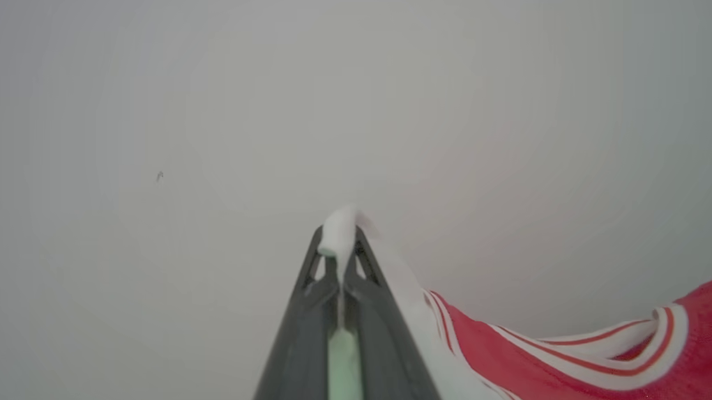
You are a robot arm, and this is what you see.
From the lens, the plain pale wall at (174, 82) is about 324 mm away.
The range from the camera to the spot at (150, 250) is 348 mm.
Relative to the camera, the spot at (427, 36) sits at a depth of 360 mm.
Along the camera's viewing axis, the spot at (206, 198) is 349 mm out.
